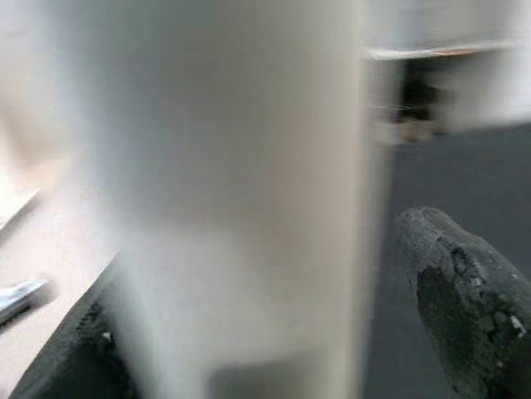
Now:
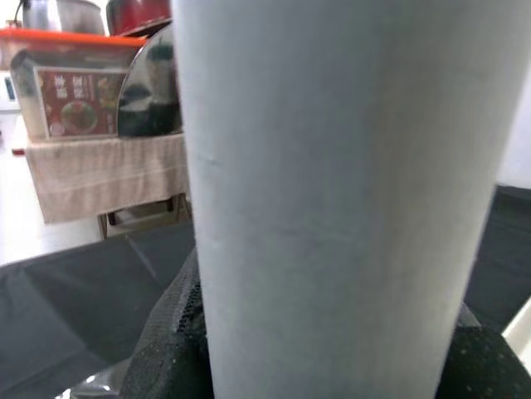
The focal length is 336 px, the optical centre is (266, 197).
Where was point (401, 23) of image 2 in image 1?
out of view
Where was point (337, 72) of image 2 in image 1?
out of view
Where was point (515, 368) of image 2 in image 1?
on the gripper
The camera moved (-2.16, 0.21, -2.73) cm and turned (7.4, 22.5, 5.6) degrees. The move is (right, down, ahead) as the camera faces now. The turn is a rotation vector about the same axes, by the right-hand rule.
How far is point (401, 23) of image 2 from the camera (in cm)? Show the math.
Same point in image 1: out of view, so can't triangulate
Depth by eye ≈ 3.8 cm
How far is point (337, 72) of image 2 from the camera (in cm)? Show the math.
Same point in image 1: out of view, so can't triangulate
Depth by eye ≈ 4.0 cm
